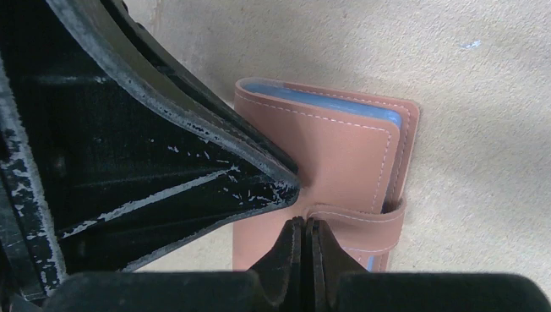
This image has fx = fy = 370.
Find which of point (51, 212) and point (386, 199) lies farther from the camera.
Point (386, 199) is farther.
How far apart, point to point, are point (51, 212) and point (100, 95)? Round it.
My estimate is 0.03 meters.
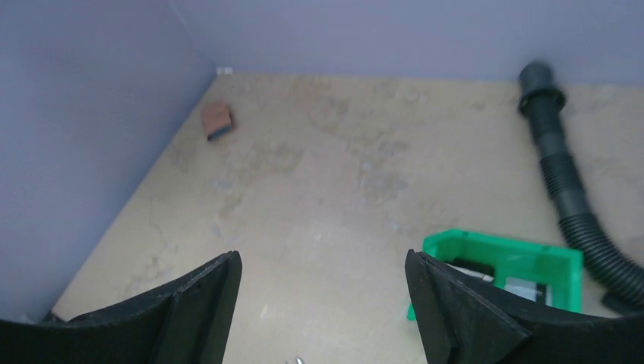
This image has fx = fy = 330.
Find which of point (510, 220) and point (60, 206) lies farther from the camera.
Point (60, 206) is farther.
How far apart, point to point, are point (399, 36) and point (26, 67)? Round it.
My estimate is 0.70 meters.
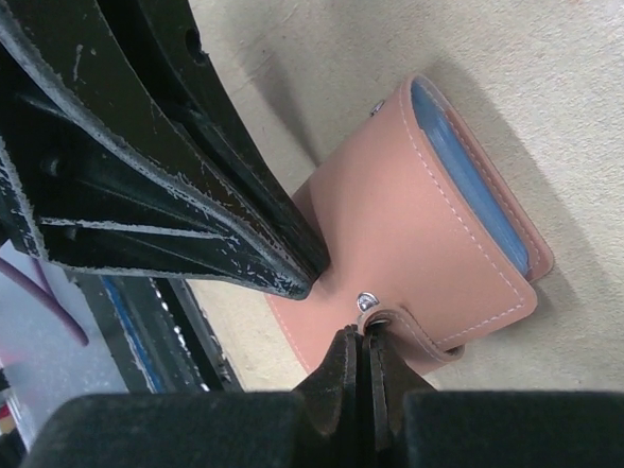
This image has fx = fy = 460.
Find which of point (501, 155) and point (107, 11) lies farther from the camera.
Point (501, 155) is farther.
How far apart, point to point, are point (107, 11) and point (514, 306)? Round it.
My estimate is 0.12 meters.
